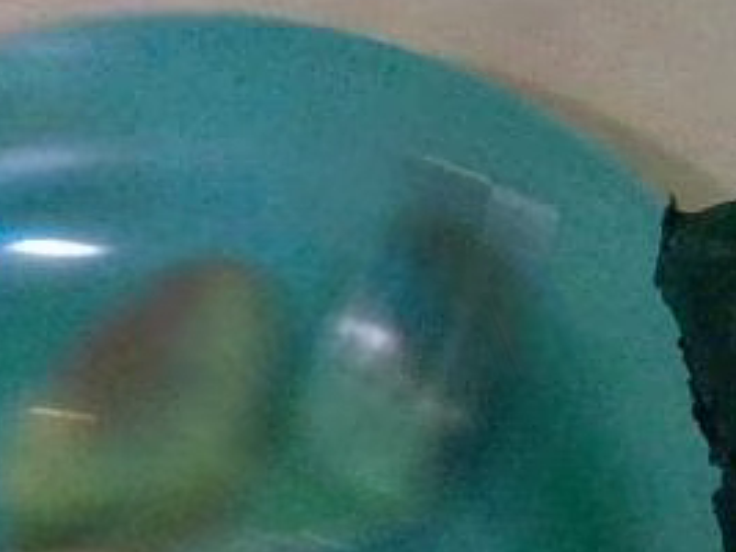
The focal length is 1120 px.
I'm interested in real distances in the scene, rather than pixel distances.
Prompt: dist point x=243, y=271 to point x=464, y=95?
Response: around 4.8 cm

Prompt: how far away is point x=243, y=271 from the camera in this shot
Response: around 19.0 cm

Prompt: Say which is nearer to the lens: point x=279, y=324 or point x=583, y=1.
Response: point x=279, y=324

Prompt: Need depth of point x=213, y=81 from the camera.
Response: around 19.9 cm

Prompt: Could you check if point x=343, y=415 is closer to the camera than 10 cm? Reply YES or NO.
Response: NO

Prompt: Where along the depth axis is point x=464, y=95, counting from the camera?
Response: around 19.1 cm

